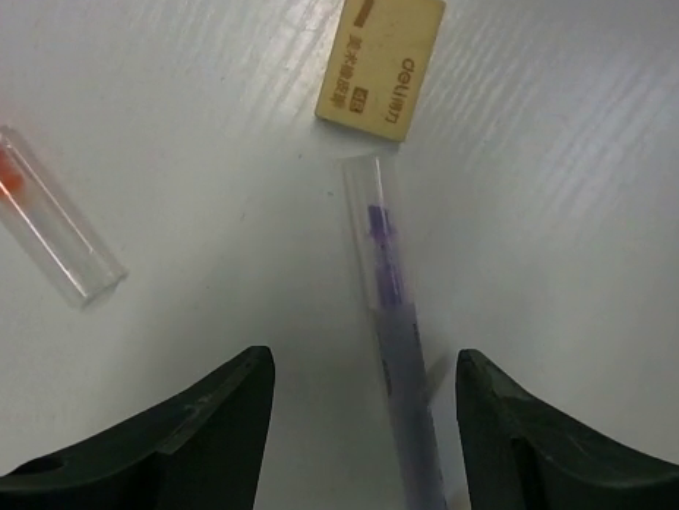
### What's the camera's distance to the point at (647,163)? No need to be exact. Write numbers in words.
fifteen centimetres

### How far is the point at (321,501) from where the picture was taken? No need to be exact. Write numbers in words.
sixteen centimetres

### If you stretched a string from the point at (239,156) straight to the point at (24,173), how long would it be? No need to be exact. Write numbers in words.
five centimetres

